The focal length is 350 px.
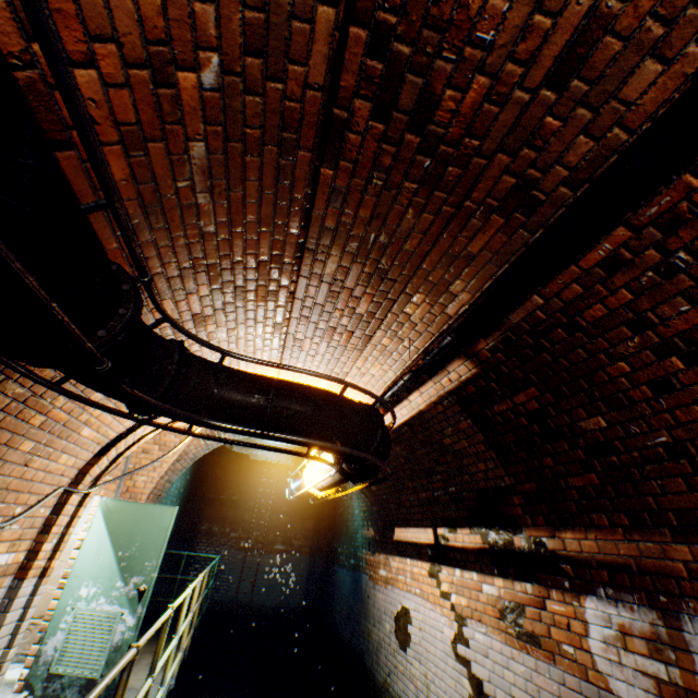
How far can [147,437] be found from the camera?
4.26m

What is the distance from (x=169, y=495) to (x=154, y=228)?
319 inches

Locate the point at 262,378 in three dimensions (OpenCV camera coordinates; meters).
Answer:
(-0.64, 0.22, 2.58)

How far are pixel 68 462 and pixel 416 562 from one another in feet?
15.5

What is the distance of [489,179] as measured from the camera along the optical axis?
194 cm

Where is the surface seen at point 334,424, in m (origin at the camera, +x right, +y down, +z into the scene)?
(-0.11, 0.56, 2.58)

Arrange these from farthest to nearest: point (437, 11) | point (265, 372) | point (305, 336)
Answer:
1. point (265, 372)
2. point (305, 336)
3. point (437, 11)

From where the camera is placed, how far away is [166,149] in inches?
68.1

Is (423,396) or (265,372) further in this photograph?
(265,372)

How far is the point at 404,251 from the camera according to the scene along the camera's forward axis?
2365 millimetres

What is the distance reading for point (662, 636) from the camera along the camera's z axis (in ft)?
7.06

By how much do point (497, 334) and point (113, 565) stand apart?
18.3 ft

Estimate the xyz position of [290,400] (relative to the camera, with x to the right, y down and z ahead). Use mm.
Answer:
(-419, 372, 2508)

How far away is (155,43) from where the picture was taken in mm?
1359

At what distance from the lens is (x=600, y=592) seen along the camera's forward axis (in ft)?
8.38

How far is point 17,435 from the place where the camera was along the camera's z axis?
256cm

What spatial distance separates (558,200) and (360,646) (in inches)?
329

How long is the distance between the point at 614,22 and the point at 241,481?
1266cm

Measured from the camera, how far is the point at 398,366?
388 cm

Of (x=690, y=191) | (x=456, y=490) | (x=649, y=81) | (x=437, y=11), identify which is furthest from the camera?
(x=456, y=490)

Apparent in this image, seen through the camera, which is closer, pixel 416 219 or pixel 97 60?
pixel 97 60

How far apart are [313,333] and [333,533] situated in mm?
9574

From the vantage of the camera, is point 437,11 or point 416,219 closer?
point 437,11
